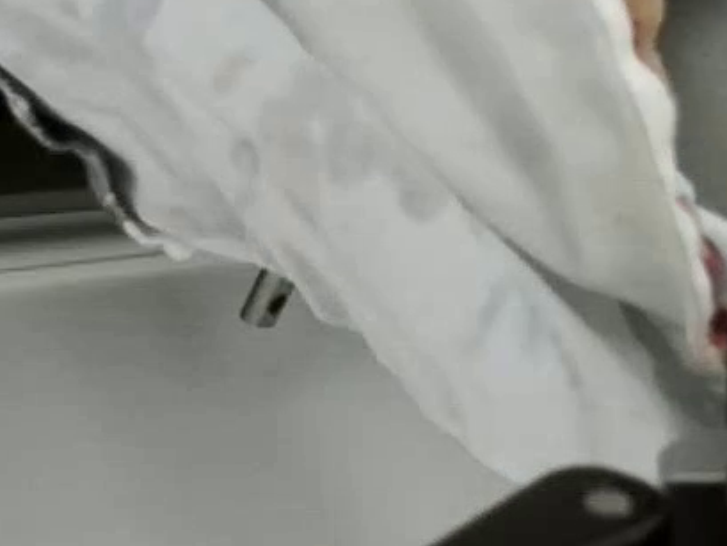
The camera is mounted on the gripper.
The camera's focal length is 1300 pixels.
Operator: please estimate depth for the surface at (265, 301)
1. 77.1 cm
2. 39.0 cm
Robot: 1
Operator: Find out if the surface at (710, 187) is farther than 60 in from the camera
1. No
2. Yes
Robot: 1
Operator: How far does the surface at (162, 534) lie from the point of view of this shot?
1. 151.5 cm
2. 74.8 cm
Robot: 2
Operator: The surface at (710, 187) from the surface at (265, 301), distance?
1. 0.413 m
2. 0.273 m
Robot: 2
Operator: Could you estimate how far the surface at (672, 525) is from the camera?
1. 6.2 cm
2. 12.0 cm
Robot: 2
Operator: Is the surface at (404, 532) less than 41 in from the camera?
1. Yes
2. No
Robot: 1
